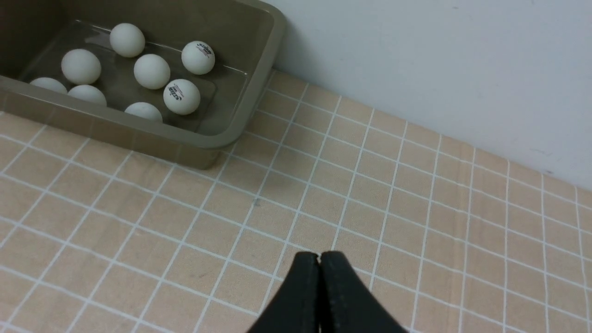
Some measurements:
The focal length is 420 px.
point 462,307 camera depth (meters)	0.431
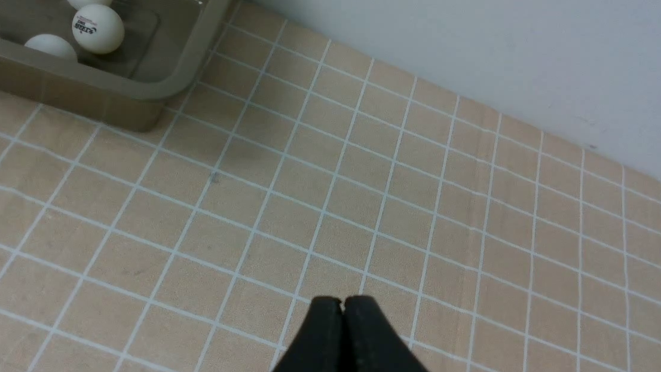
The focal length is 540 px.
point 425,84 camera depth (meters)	0.558
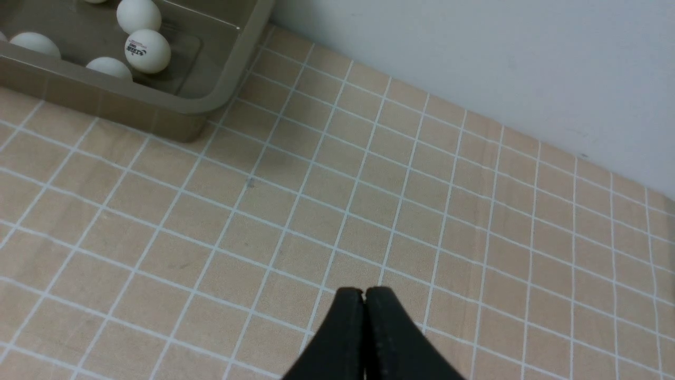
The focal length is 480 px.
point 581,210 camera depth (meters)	0.532
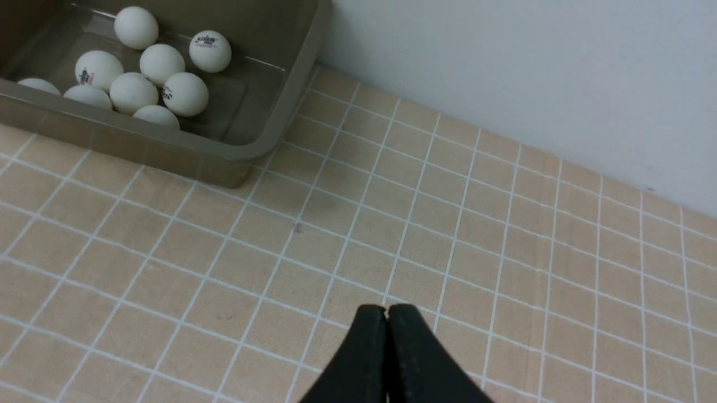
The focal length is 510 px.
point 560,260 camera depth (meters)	0.492
